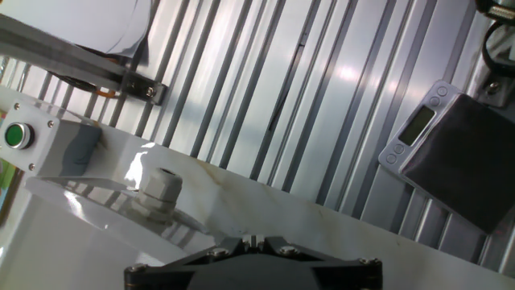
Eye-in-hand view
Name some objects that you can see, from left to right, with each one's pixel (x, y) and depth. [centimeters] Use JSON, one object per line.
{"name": "metal bracket", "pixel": [20, 41], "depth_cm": 30.1}
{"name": "white paper sheet", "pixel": [113, 26], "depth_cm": 47.9}
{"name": "digital pocket scale", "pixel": [454, 149], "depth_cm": 36.2}

